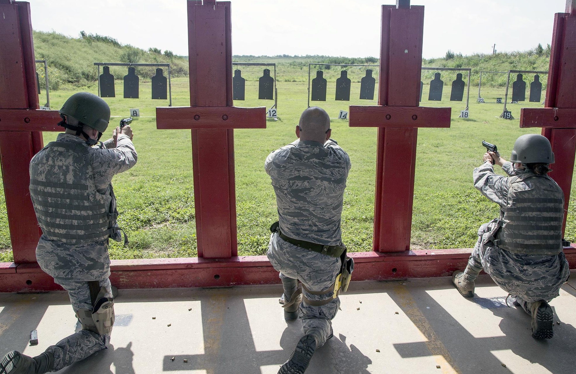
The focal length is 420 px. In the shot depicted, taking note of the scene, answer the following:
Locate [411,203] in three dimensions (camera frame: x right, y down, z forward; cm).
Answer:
(124, 17, 417)

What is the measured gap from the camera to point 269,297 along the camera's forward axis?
387 cm

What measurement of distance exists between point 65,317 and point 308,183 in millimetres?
2407

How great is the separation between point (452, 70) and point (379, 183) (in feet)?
16.6

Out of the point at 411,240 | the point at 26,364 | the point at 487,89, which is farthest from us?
the point at 487,89

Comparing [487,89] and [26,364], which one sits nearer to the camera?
[26,364]

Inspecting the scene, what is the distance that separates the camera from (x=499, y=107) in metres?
18.8

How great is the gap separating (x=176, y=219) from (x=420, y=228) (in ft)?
11.4

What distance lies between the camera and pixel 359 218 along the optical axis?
20.3 feet

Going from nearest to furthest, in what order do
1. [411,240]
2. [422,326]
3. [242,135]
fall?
[422,326]
[411,240]
[242,135]

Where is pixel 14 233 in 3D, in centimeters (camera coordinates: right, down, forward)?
(-253, 43, 384)

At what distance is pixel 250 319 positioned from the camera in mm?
3528

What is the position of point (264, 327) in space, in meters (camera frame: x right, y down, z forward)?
(-0.19, 1.15, 3.41)

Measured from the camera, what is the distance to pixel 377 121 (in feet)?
12.6

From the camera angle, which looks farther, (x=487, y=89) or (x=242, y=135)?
(x=487, y=89)

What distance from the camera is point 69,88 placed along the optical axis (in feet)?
43.2

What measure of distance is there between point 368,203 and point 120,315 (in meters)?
4.43

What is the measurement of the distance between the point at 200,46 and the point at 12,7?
157 cm

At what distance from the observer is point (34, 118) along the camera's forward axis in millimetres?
3585

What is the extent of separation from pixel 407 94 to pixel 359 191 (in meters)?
3.78

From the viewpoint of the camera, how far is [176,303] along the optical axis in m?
3.77

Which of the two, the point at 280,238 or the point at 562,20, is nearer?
the point at 280,238

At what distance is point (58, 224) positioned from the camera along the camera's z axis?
278 centimetres
